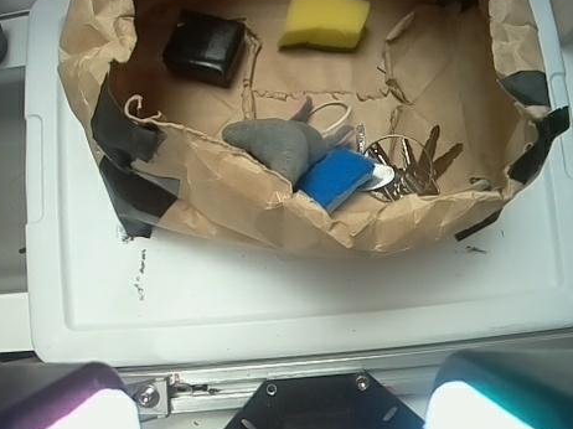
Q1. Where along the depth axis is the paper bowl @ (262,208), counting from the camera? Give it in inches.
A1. 7.1 inches.

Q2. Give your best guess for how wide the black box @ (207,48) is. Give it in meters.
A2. 0.050 meters.

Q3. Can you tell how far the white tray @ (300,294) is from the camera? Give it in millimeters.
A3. 289 millimeters.

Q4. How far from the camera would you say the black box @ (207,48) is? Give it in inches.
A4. 11.2 inches.

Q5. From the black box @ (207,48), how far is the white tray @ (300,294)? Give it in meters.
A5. 0.185 meters.

